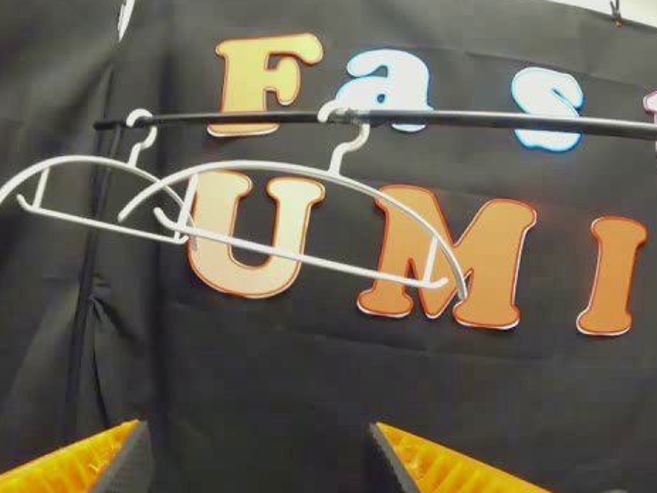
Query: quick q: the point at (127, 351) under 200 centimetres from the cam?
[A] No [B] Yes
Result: [B]
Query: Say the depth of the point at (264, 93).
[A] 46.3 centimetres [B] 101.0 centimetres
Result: [B]
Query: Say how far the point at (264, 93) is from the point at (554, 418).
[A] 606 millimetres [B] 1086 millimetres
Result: [B]
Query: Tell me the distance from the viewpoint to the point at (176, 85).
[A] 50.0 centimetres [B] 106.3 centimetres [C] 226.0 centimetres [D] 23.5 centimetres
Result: [B]
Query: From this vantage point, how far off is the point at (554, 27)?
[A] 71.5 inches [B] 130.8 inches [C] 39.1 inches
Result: [C]
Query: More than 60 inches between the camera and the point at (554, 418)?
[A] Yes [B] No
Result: [B]
